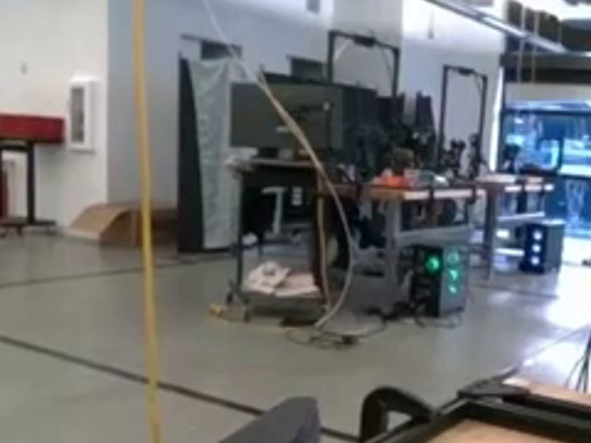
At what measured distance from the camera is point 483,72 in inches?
227.51

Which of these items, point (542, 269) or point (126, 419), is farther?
point (542, 269)

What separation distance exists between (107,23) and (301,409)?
678.7 cm

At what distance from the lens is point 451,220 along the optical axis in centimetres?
551.6

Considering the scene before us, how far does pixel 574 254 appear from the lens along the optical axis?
561.3 centimetres

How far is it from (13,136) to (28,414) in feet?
13.271

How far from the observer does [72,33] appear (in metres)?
6.625

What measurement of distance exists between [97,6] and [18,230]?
6.451 feet

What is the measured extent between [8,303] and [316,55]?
284.3cm

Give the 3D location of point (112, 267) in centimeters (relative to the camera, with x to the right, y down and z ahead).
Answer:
(-128.0, 34.1, 602.1)

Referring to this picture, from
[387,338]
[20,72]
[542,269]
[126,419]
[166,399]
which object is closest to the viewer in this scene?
[126,419]

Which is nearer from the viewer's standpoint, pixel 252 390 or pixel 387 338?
pixel 252 390

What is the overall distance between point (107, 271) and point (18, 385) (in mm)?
2432

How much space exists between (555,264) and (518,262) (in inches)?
11.76

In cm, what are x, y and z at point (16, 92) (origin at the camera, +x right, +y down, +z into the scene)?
(-213.0, -99.0, 676.2)

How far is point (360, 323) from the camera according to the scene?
15.674 ft

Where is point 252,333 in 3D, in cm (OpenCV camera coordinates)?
(-21.9, 62.3, 447.1)

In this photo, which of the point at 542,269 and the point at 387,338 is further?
the point at 542,269

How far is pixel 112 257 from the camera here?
21.103 feet

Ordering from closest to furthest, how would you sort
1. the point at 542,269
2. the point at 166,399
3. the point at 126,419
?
the point at 126,419
the point at 166,399
the point at 542,269

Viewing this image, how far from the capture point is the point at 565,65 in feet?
18.345

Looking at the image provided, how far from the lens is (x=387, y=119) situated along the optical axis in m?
5.406

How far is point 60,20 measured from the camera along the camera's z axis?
664.1 centimetres
